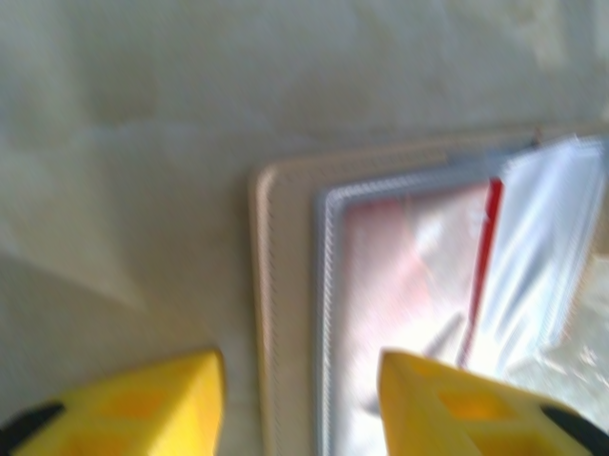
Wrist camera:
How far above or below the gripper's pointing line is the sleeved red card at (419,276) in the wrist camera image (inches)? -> Up: 0.7 inches
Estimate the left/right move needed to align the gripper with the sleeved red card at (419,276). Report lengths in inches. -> Right: 1.2 inches
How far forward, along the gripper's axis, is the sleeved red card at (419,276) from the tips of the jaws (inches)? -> 0.5 inches
